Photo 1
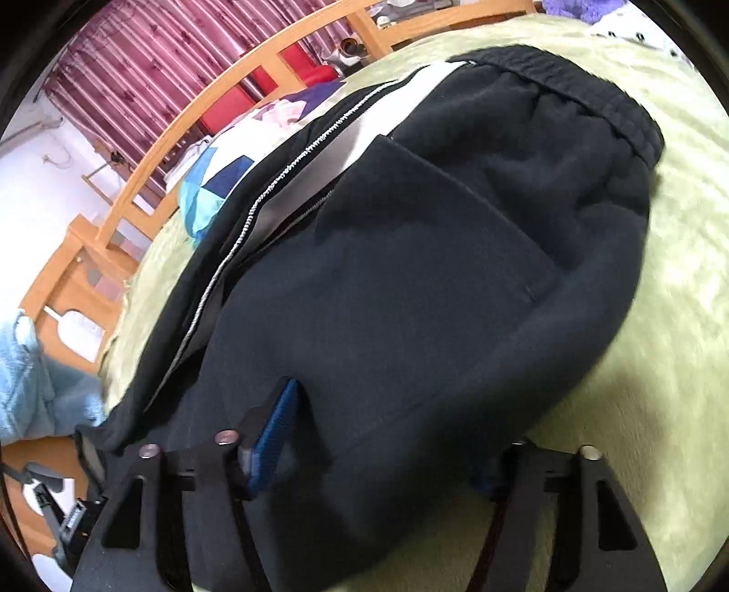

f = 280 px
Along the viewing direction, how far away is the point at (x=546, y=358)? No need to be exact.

Approximately 7 cm.

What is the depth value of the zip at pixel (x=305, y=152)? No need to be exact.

Approximately 15 cm.

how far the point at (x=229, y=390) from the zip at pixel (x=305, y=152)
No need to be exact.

Approximately 15 cm.

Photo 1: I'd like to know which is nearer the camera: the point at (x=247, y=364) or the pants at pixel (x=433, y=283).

The pants at pixel (x=433, y=283).

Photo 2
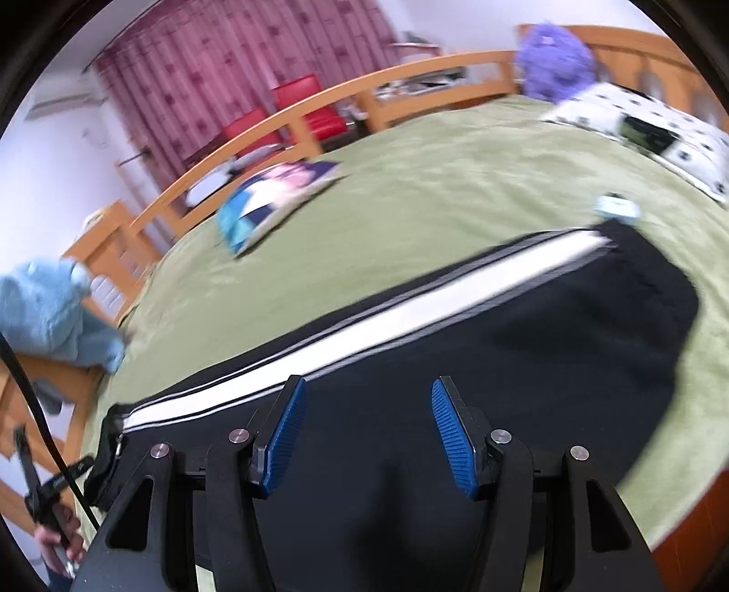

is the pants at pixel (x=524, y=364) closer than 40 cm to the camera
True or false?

True.

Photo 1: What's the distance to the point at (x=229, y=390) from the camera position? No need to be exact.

Approximately 13 cm.

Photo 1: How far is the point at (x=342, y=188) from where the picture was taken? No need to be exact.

Approximately 13 cm.

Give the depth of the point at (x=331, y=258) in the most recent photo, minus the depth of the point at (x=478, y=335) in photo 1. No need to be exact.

35 cm.

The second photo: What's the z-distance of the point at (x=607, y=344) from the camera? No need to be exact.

Approximately 14 cm.

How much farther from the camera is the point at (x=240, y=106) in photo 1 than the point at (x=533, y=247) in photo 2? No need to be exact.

109 cm.

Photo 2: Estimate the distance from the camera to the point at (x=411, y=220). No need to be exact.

Approximately 43 cm.

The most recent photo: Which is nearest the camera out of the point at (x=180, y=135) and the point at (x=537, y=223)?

The point at (x=537, y=223).

